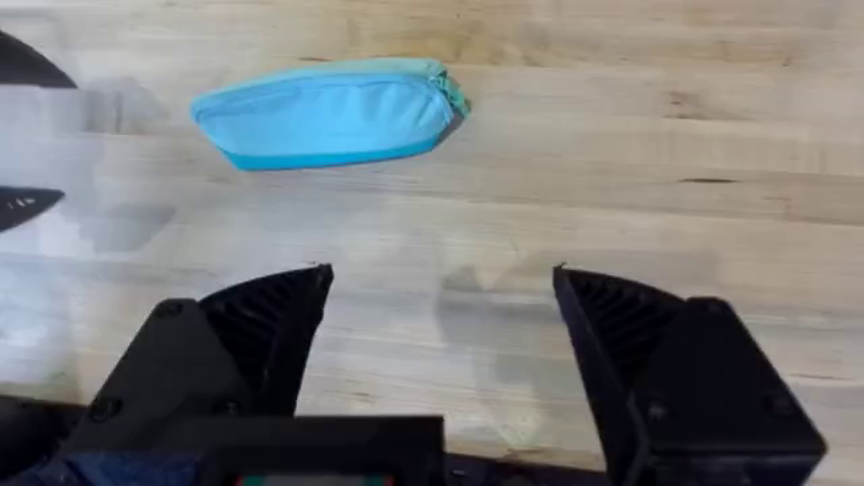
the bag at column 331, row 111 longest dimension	24.1 cm
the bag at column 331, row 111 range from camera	43.6 cm
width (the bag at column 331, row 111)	9.4 cm
